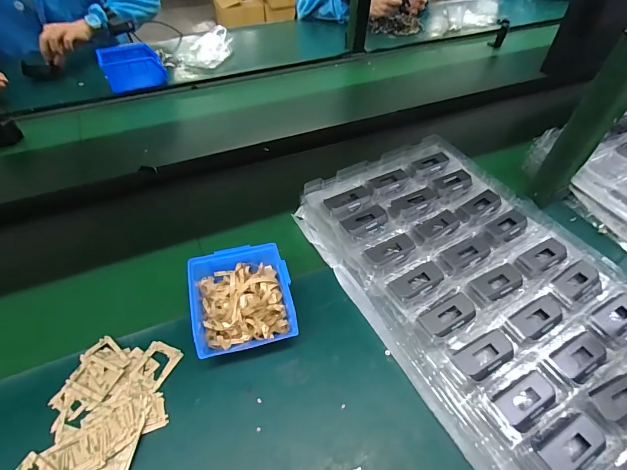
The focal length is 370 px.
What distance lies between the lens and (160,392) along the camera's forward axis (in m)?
0.44

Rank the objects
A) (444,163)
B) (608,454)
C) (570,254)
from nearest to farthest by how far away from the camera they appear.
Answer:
(608,454) → (570,254) → (444,163)

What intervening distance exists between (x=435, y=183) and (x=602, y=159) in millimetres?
309

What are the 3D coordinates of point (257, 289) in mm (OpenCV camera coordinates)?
(-74, 72, 487)

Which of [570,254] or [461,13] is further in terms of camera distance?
[461,13]

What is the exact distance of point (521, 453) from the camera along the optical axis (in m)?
0.37

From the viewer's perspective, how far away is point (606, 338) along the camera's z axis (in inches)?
17.40

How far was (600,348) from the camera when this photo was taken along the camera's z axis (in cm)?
43.8

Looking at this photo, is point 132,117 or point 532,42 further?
point 532,42

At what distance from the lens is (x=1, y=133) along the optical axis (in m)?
0.70

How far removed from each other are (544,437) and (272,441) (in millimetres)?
289

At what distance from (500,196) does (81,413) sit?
0.66 metres

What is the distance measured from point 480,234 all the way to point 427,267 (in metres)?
0.11

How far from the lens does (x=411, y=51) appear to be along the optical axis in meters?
1.17

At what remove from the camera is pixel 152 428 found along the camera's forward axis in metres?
0.41

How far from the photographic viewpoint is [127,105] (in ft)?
2.78

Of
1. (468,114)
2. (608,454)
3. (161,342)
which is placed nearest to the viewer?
(608,454)

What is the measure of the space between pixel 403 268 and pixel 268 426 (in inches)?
10.47

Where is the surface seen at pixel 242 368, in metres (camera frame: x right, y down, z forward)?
(-0.090, 0.168, 0.461)

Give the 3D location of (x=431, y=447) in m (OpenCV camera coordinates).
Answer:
(0.132, 0.239, 0.412)

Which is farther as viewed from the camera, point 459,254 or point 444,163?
point 444,163

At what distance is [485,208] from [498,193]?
1.92 inches

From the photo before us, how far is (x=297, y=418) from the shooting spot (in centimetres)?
42.8
